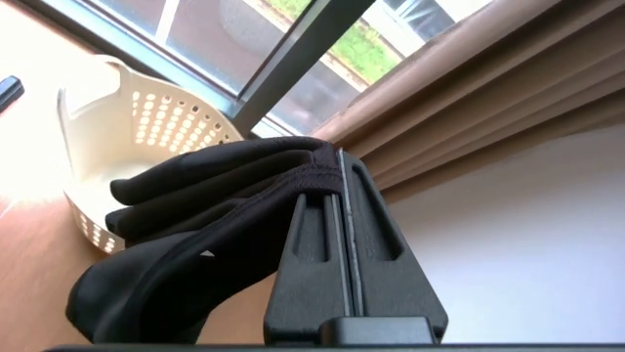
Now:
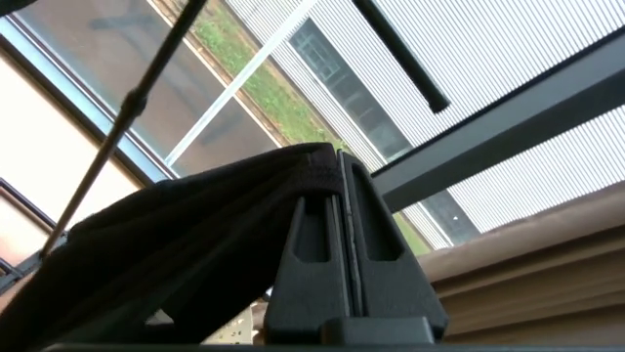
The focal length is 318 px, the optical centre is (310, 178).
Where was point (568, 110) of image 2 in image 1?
out of view
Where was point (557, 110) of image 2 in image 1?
out of view
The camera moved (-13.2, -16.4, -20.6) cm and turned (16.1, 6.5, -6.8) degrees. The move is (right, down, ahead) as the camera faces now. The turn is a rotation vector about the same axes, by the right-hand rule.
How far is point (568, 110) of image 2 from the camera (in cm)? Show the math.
Same point in image 1: out of view, so can't triangulate
Depth ≈ 44.3 cm
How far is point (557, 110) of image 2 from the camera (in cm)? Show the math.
Same point in image 1: out of view, so can't triangulate
Depth ≈ 44.9 cm
